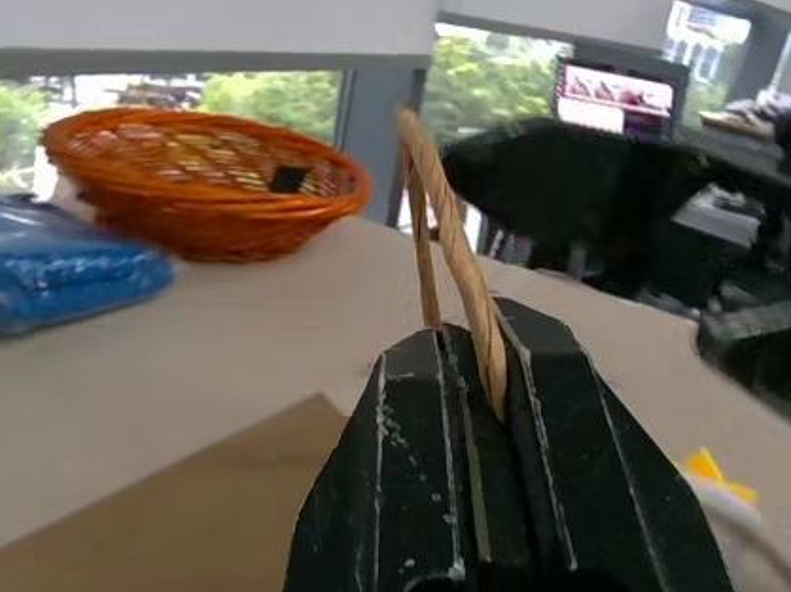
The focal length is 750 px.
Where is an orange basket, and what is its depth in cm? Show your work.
Pixel: (173, 201)
Endpoints: (65, 172), (364, 204)
Span in pixels = sqrt((364 - 65)^2 + (204 - 172)^2) = 301 px
Actual span: about 23.1 cm
Distance from the camera = focal length * actual span / span in pixels = 750 * 23.1 / 301 = 57.6 cm
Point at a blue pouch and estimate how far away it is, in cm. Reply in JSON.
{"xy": [29, 267], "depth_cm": 43.2}
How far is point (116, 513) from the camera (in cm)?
32.4
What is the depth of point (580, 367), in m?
0.07
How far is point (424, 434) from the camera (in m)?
0.07
